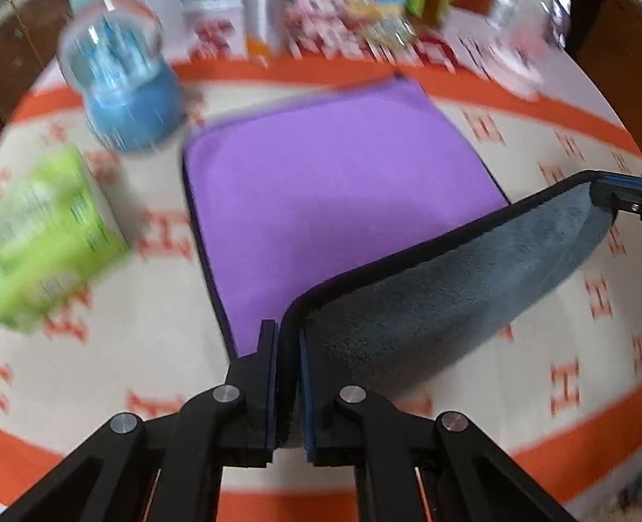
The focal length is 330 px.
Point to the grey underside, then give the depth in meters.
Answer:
[460,292], 0.147 meters

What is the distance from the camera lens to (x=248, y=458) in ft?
0.208

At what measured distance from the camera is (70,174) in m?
0.191

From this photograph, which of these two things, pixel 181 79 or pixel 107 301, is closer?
pixel 107 301

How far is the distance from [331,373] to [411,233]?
19.8cm

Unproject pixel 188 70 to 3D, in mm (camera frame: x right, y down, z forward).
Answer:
(-159, -237, 334)

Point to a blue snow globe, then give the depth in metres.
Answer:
(129, 94), 0.220 metres

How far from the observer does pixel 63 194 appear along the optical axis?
0.183 meters

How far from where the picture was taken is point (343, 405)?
74 mm

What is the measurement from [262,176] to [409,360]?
0.194 meters

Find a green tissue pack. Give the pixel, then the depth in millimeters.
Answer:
(38,238), 168 millimeters

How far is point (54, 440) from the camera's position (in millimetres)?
165

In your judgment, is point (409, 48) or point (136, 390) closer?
point (136, 390)

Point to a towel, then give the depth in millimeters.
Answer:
(326, 185), 273 millimeters

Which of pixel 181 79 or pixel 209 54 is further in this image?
pixel 209 54

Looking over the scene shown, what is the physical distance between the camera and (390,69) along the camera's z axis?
36.9 centimetres

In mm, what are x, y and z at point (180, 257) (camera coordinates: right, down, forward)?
(-109, -2, 240)

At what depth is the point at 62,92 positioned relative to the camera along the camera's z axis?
311 mm

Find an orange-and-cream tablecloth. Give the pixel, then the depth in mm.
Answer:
(80, 367), 194 mm

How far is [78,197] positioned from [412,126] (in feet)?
1.033

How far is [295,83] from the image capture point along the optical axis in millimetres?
335

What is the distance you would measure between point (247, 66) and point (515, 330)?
40.4cm
